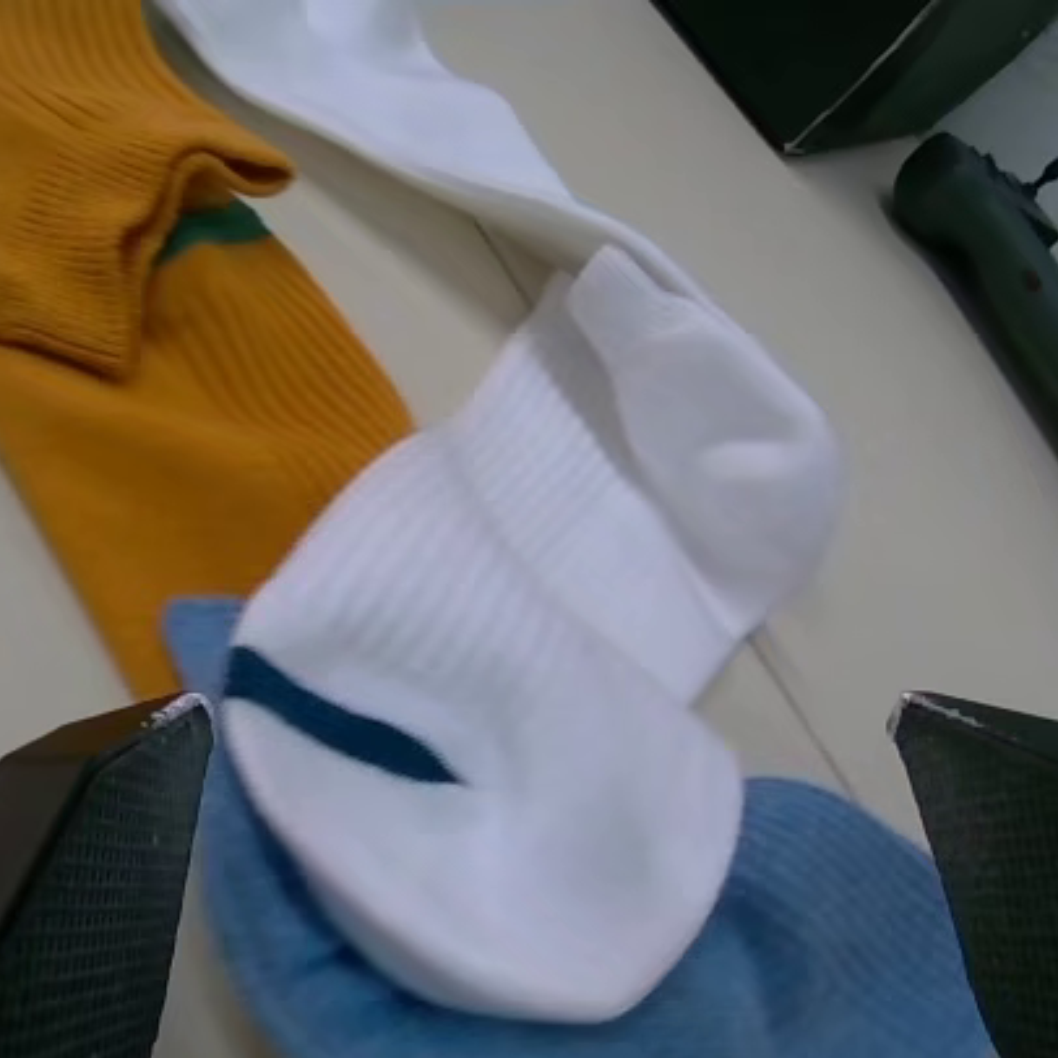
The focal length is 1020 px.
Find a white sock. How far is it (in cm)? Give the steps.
Location: (535, 887)
Edge pixels: (284, 567), (661, 977)
Size in pixels = √((661 − 284)² + (977 − 567)²) = 557 px
Physical size ≈ 7.5 cm
Depth = focal length × physical size ÷ size in pixels = 1020 × 7.5 ÷ 557 = 13.7 cm
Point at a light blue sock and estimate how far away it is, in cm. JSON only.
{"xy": [819, 1022], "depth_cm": 16.3}
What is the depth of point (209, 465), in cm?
16.2
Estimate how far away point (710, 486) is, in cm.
22.7
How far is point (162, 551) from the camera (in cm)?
15.7
